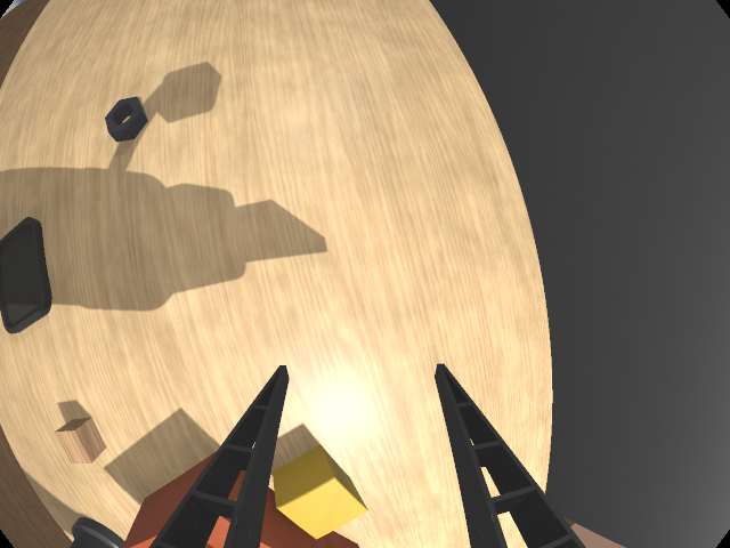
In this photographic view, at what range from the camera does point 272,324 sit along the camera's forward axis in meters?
0.216

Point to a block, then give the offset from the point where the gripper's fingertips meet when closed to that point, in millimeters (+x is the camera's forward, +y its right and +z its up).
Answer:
(95, 432), offset (17, -253, -103)

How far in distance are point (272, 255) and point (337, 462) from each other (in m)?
0.204

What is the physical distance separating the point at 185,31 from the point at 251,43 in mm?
97

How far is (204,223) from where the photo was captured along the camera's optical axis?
20.2cm

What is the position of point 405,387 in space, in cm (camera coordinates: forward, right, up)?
(25.3, 3.9, -11.1)

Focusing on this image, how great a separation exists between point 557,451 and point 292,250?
753 mm

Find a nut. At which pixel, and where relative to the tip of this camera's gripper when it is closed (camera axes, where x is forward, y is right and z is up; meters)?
(121, 115), offset (0.041, -0.237, 0.200)

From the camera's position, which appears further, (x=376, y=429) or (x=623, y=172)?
(x=623, y=172)

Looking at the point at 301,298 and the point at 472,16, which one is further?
the point at 472,16

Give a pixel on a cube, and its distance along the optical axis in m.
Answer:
(316,493), 0.163 m

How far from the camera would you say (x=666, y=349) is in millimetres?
239

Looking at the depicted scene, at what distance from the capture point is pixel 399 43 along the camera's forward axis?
0.284 meters

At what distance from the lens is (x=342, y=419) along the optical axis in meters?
0.230

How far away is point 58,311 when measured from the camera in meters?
0.142

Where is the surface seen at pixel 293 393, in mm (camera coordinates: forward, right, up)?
(218, -61, -102)

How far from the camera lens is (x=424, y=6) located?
1.033 ft

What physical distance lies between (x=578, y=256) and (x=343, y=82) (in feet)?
1.527

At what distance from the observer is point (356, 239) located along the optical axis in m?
0.246

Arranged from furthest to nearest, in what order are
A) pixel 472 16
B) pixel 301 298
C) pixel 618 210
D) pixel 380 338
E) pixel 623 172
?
pixel 472 16 → pixel 618 210 → pixel 623 172 → pixel 380 338 → pixel 301 298
